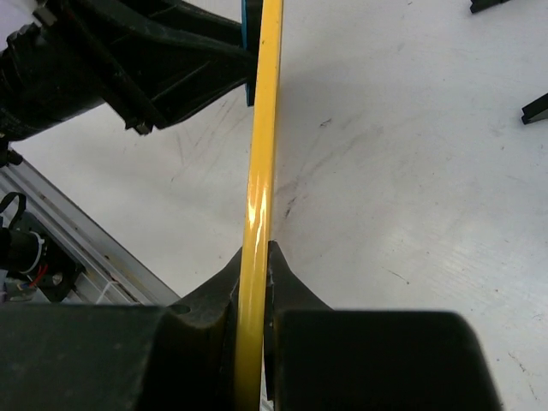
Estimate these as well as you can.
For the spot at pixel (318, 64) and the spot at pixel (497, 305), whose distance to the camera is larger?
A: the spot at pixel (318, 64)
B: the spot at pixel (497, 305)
A
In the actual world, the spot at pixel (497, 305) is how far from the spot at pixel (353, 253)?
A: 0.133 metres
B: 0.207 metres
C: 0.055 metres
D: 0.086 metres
A
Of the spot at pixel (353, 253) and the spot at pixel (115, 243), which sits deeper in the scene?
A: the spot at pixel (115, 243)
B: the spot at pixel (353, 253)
A
